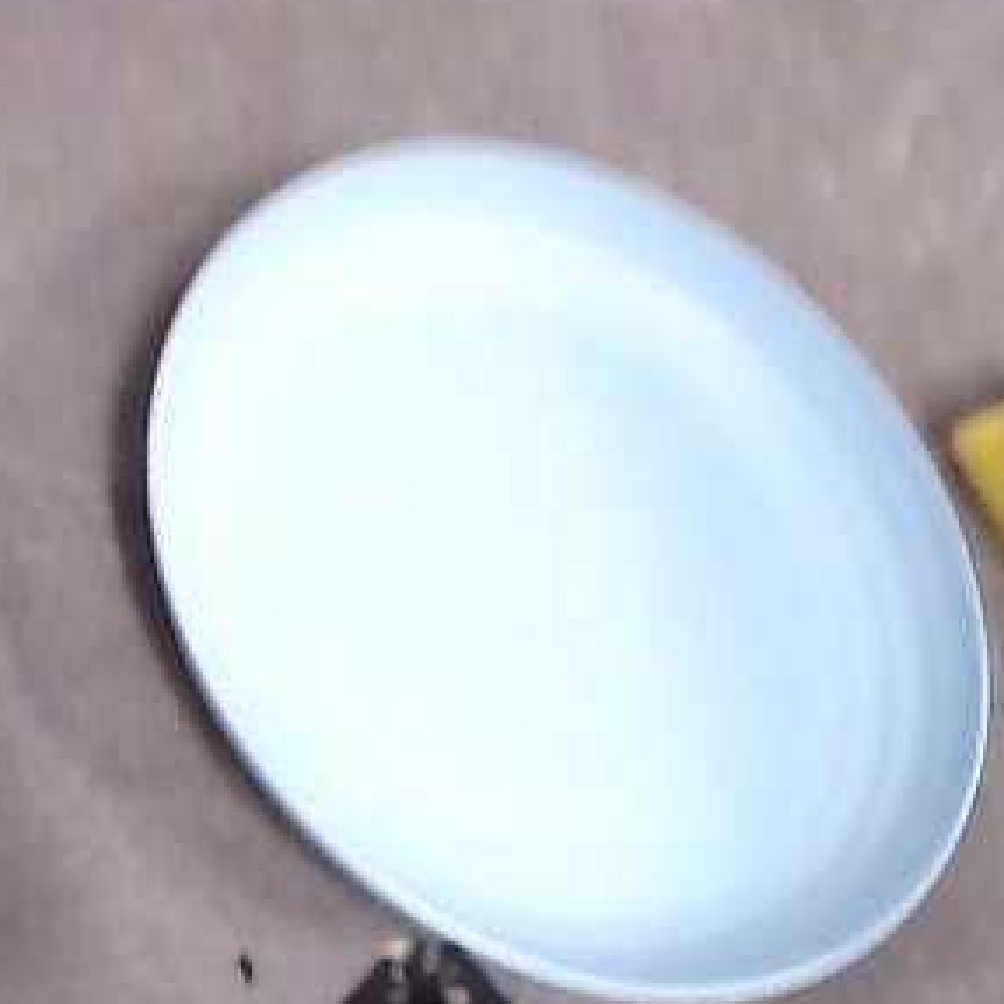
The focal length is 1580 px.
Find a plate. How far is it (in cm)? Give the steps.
Location: (575, 603)
Opposite edges: (228, 237), (904, 913)
Apparent size = sqrt((904 - 228)^2 + (913 - 237)^2) = 956 px
Actual size: about 19.9 cm
Distance from the camera = focal length * actual size / apparent size = 1580 * 19.9 / 956 = 32.9 cm
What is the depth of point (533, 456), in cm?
36.8
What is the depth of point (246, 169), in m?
0.374
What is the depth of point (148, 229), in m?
0.354
